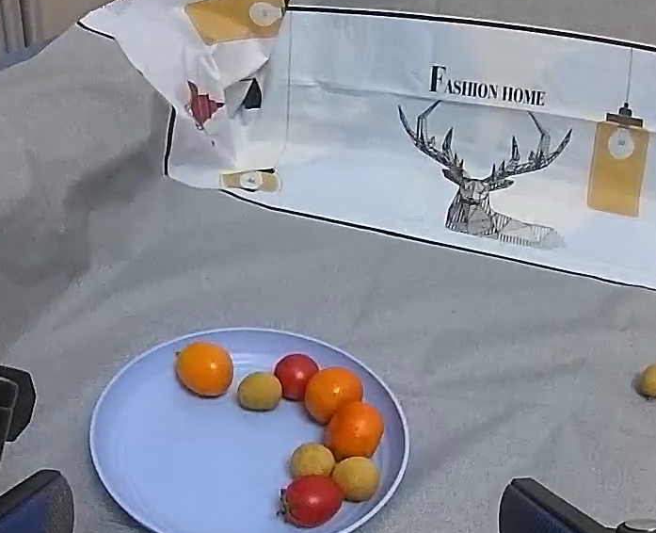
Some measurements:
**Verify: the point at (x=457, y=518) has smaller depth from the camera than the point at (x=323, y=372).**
yes

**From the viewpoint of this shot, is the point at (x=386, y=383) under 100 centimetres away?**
yes

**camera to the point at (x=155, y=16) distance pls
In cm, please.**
69.9

